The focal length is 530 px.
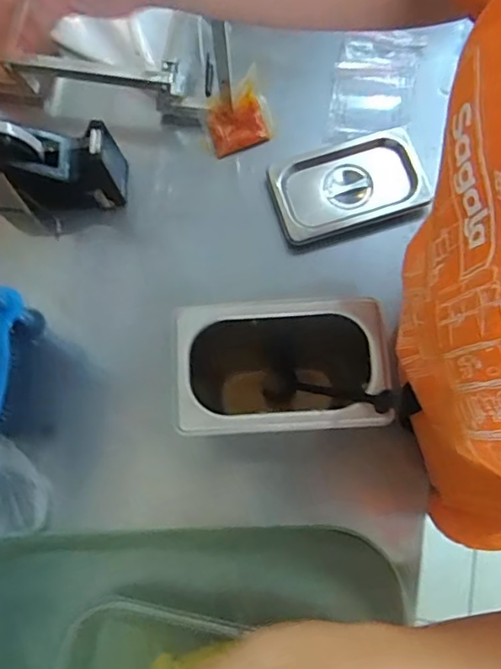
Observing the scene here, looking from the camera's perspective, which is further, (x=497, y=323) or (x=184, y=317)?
(x=184, y=317)

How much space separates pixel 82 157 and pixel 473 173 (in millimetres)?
433

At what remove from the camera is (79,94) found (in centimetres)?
70.9

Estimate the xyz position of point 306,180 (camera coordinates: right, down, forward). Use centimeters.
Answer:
(6.5, -17.7, 64.9)

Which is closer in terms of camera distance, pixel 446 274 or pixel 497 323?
pixel 497 323

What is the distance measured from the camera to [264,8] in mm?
418

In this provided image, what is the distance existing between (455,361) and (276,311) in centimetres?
18.9

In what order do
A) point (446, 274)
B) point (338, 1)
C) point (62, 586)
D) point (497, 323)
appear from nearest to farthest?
1. point (497, 323)
2. point (446, 274)
3. point (338, 1)
4. point (62, 586)

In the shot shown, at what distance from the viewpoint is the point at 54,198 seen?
2.082 ft

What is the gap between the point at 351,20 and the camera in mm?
432

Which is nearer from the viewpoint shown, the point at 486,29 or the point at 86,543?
the point at 486,29

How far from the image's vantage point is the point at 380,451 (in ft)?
1.833

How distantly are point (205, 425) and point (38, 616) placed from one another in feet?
0.850

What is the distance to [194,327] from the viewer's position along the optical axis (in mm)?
459

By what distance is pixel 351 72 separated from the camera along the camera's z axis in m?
0.695

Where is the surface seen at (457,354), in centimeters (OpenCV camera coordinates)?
(11.5, 1.2, 29.7)

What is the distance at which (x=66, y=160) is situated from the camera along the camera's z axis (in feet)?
1.980

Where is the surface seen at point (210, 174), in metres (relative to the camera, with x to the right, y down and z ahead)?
(-0.061, -0.241, 0.854)

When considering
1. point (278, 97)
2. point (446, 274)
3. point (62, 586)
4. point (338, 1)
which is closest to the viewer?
point (446, 274)

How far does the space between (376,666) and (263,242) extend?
2.375 feet

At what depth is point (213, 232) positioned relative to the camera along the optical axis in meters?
0.910

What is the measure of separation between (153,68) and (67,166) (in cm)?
17.6

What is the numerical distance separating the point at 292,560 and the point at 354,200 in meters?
0.407
